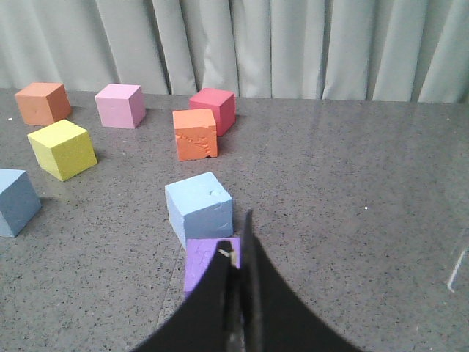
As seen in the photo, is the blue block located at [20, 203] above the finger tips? yes
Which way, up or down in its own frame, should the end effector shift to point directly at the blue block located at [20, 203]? down
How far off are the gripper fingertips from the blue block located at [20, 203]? approximately 429 mm
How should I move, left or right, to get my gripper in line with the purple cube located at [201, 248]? left
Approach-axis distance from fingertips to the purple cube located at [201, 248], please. approximately 201 mm
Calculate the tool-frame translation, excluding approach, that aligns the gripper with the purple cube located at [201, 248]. left 34 mm, down 125 mm
